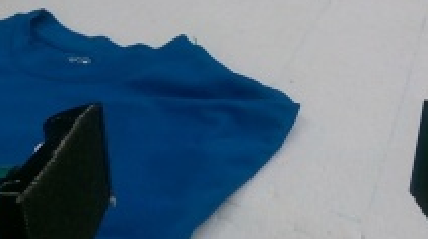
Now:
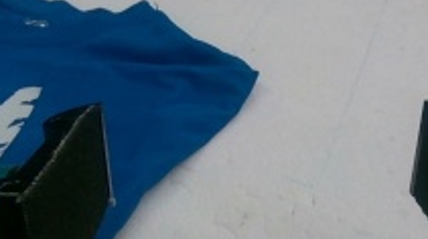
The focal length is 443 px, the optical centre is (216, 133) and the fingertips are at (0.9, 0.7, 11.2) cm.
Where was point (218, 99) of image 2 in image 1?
[261, 133]
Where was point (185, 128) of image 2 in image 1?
[230, 163]
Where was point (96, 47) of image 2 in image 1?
[138, 82]
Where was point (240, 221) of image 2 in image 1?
out of view
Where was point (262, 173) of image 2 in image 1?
[309, 207]
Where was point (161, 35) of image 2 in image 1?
[201, 69]
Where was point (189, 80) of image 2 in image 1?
[232, 114]
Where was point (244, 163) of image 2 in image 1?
[290, 197]
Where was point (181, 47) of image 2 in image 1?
[222, 81]
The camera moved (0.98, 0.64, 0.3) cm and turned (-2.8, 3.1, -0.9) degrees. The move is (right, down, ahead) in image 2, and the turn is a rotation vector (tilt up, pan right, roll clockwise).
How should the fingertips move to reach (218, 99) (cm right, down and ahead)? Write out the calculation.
Same point in image 1: (261, 133)
Lens distortion: small
Without the rotation = (261, 133) rotated by (2.8, -3.1, 0.9) degrees = (237, 112)
Disparity in x = 237 - 218 = 19 px
Pixels from centre = 237 - 216 = 21 px
Depth = (focal length * move right - pixels from centre * move ahead) / disparity = (443 * 0.98 - 21 * 0.3) / 19 = (434.14 - 6.3) / 19 = 427.84 / 19 = 22.5 cm
Right of the camera = (x - centre x) * depth / focal length = (218 - 216) * 22.5 / 443 = 0.1 cm
Down from the camera = (y - centre y) * depth / focal length = (99 - 133) * 22.5 / 443 = -1.7 cm
Offset = (right, down, depth) - fingertips = (0.1, -1.7, 22.5) - (0.9, 0.7, 11.2) = (-0.8, -2.4, 11.3) cm
If I closed now, would that point be between the fingertips? no
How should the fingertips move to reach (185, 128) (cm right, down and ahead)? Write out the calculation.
Same point in image 1: (230, 163)
Lens distortion: small
Without the rotation = (230, 163) rotated by (2.8, -3.1, 0.9) degrees = (206, 141)
Disparity in x = 206 - 185 = 21 px
Pixels from centre = 206 - 216 = -10 px
Depth = (focal length * move right - pixels from centre * move ahead) / disparity = (443 * 0.98 - (-10) * 0.3) / 21 = (434.14 - (-3)) / 21 = 437.14 / 21 = 20.8 cm
Right of the camera = (x - centre x) * depth / focal length = (185 - 216) * 20.8 / 443 = -1.5 cm
Down from the camera = (y - centre y) * depth / focal length = (128 - 133) * 20.8 / 443 = -0.2 cm
Offset = (right, down, depth) - fingertips = (-1.5, -0.2, 20.8) - (0.9, 0.7, 11.2) = (-2.4, -0.9, 9.6) cm
If I closed now, would that point be between the fingertips? no
